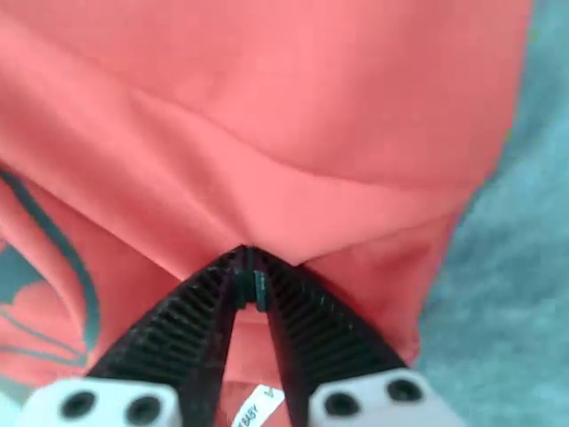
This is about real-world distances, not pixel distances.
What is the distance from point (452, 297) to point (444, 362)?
0.03m

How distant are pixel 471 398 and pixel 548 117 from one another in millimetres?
92

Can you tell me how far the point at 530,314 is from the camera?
97 mm

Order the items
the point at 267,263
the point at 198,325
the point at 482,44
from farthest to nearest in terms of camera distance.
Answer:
the point at 267,263
the point at 198,325
the point at 482,44

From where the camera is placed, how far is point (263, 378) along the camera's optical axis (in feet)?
0.47

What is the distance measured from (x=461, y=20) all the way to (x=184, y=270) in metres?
0.10

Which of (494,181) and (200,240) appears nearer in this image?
(494,181)

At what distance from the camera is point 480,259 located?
92 mm

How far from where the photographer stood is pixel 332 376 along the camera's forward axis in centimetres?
8.2

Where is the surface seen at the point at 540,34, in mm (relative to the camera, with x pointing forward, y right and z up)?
(63, 41, 27)

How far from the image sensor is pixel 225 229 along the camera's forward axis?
12.0 cm

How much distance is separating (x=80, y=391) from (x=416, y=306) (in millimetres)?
79

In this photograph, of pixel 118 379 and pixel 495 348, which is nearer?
pixel 118 379

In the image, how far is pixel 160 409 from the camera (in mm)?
73

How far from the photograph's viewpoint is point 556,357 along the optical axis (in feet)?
0.34

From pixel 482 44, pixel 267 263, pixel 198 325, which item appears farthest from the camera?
pixel 267 263

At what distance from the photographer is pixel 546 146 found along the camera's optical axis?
7.3 centimetres

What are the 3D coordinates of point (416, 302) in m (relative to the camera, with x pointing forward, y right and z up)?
(0.105, 0.035, -0.024)

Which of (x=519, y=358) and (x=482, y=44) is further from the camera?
(x=519, y=358)

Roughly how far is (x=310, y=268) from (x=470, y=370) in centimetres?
5.4

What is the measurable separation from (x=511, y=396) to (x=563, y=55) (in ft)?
0.32

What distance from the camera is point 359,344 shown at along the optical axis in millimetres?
89

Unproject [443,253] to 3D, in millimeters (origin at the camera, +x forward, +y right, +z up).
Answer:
(95, 38, -11)
